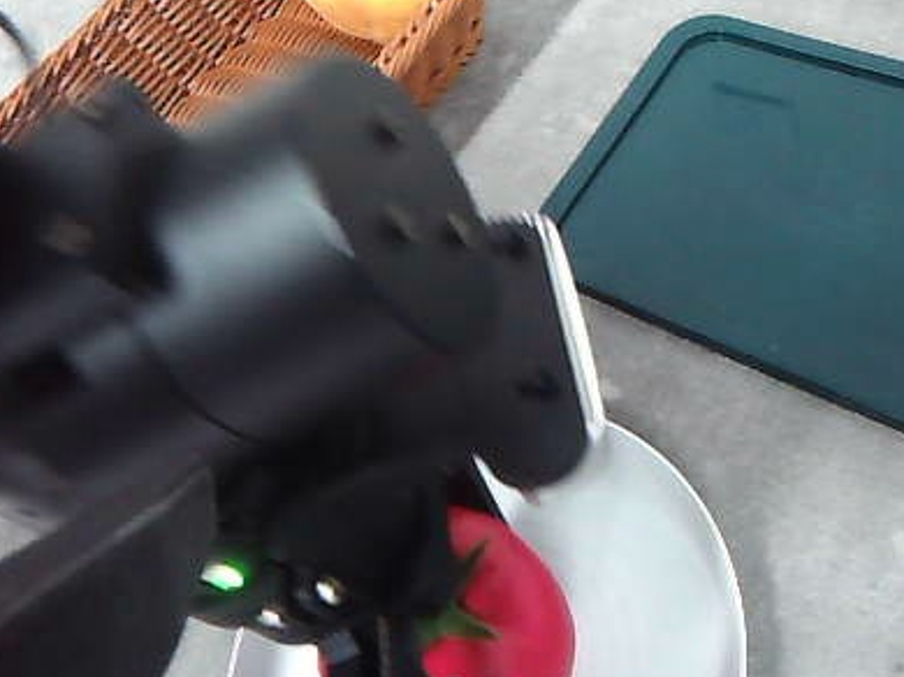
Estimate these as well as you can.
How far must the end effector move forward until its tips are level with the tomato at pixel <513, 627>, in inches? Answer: 5.8
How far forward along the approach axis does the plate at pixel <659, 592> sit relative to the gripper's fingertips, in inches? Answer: 7.5
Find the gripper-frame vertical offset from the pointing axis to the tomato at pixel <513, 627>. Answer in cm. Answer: down by 15.0
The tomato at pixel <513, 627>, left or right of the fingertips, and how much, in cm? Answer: left by 2.5
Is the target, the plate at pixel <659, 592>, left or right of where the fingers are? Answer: right
